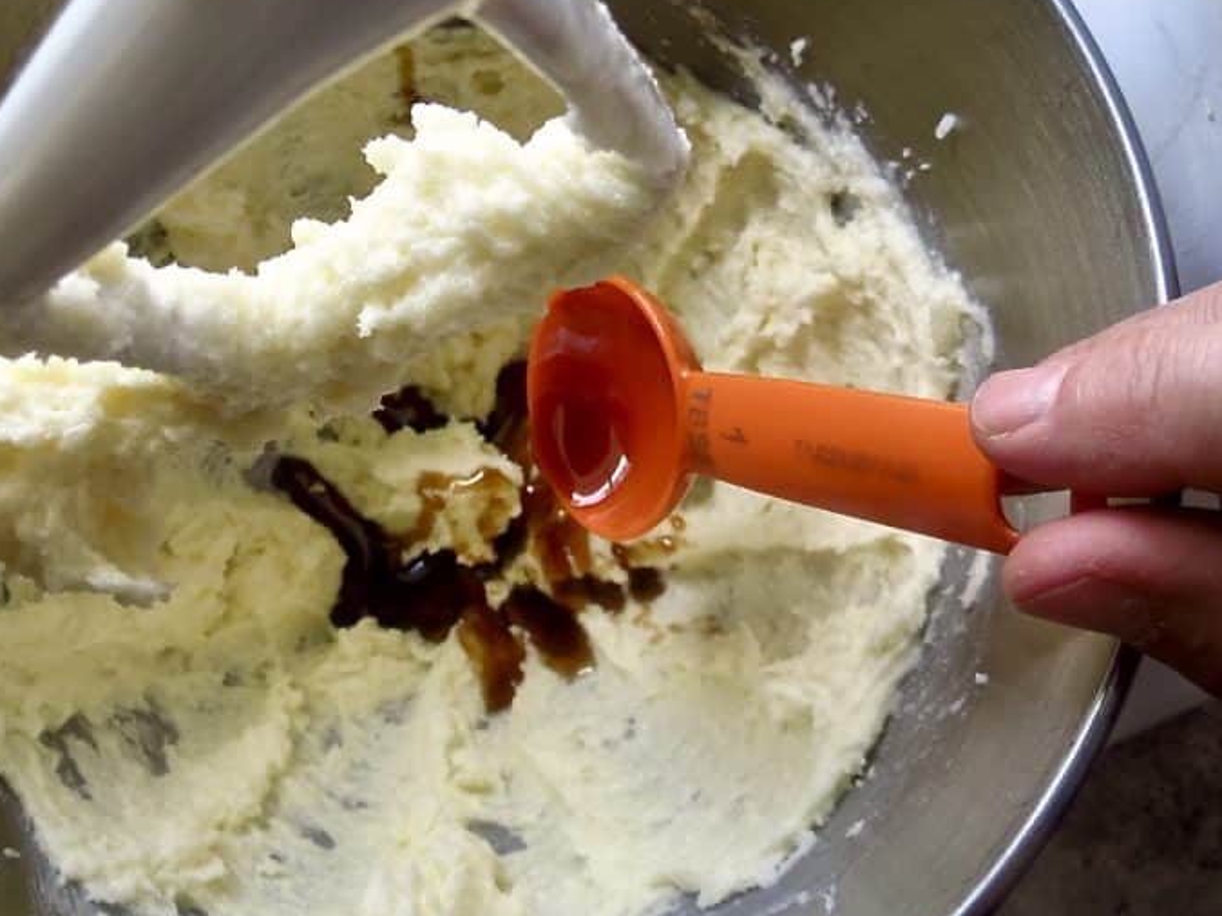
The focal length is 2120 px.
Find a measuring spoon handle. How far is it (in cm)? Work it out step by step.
Pixel: (851, 455)
Edge pixels: (687, 406), (998, 498)
Size in pixels = √((998 − 687)² + (498 − 406)²) = 324 px
Physical size ≈ 3.9 cm
Depth = focal length × physical size ÷ size in pixels = 2120 × 3.9 ÷ 324 = 25.5 cm
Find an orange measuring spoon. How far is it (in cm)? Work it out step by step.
Pixel: (735, 431)
Edge pixels: (527, 381), (998, 495)
Size in pixels = √((998 − 527)² + (495 − 381)²) = 485 px
Physical size ≈ 6.2 cm
Depth = focal length × physical size ÷ size in pixels = 2120 × 6.2 ÷ 485 = 27.1 cm
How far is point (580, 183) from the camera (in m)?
0.225
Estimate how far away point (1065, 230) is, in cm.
26.4
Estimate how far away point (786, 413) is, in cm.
25.9
